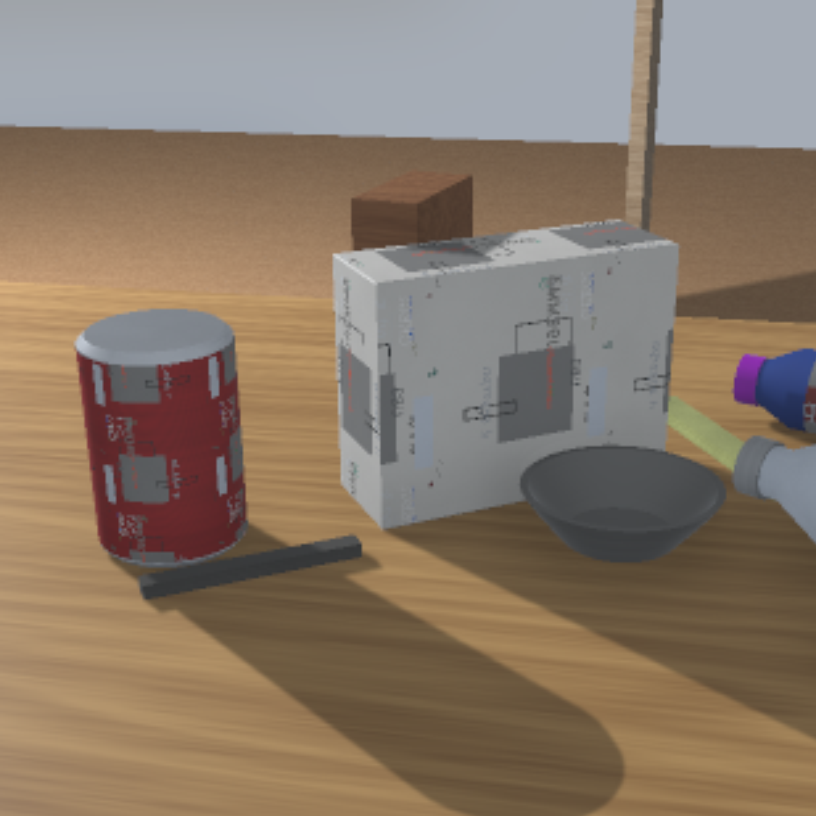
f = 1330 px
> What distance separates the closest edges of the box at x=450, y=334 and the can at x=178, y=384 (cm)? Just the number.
6.1
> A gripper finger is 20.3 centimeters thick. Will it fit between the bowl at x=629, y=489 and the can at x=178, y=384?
no
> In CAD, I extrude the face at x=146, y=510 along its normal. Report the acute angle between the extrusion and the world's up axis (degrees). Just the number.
90
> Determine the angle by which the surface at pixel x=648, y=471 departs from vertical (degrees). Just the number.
37
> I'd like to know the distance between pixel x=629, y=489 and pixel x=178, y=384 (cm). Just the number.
24.3
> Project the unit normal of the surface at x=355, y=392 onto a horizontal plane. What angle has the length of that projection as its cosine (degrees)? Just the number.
0
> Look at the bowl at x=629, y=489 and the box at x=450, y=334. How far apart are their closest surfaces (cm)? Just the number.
0.5
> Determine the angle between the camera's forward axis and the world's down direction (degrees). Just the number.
69
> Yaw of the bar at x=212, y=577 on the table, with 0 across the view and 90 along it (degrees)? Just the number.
22
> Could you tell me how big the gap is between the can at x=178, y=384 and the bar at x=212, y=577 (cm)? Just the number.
1.1
